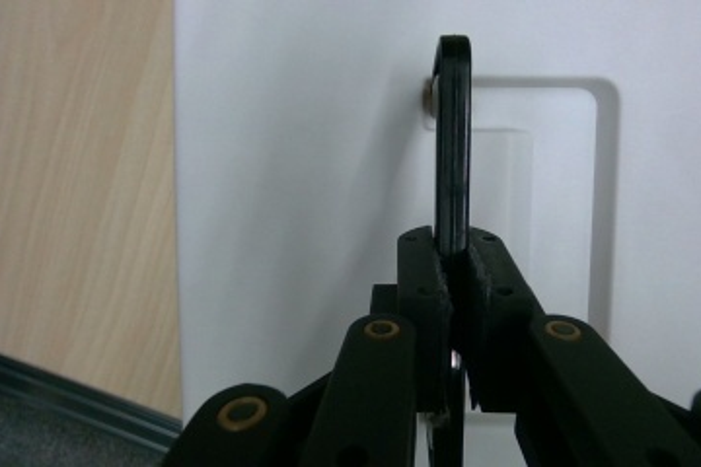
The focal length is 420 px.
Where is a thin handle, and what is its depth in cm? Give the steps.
Pixel: (454, 146)
Opposite edges: (451, 35), (451, 263)
Size in the image = 263 - 35 = 228 px
Actual size ≈ 4.9 cm
Distance from the camera = focal length · actual size / size in the image = 420 · 4.9 / 228 = 9.0 cm
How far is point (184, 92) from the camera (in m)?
0.17
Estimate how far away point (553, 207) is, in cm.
17.2
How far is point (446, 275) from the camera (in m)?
0.09
